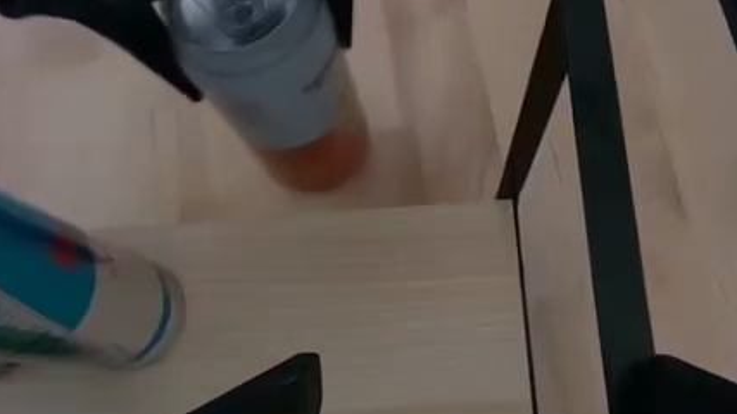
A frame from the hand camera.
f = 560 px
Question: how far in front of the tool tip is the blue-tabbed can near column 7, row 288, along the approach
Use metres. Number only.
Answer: 0.054

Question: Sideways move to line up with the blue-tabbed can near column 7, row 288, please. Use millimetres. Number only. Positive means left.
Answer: +136

